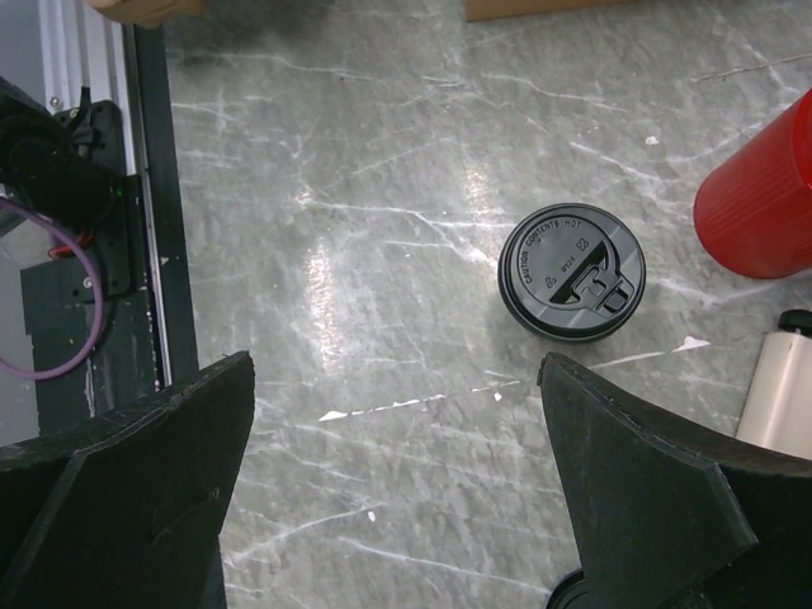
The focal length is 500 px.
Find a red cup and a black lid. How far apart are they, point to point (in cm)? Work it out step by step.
Red cup: at (754, 202), depth ≈ 33.4 cm
Black lid: at (571, 263), depth ≈ 30.8 cm
Gap in the image plane ≈ 14.0 cm
Depth gap = 33.4 − 30.8 = 2.6 cm
Straight-line distance = √(gap in the image plane² + depth gap²) = √(14.0² + 2.6²) = 14.2 cm
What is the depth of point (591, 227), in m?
0.311
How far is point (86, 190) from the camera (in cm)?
43.8
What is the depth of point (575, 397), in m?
0.119
